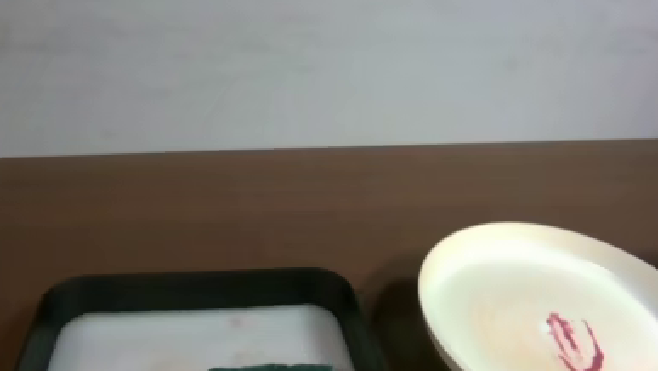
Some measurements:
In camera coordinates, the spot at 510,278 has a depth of 16.2 in.
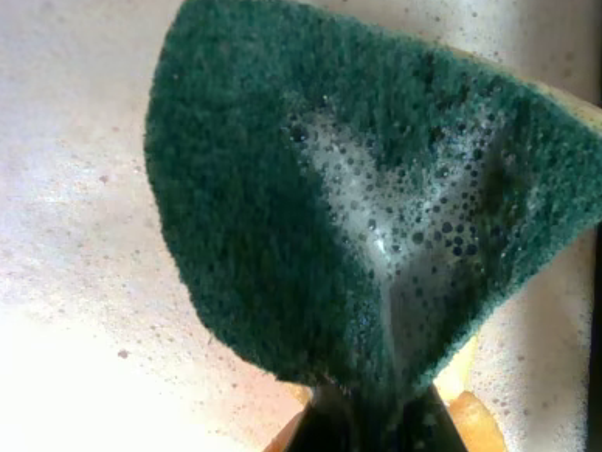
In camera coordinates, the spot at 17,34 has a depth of 4.7 in.
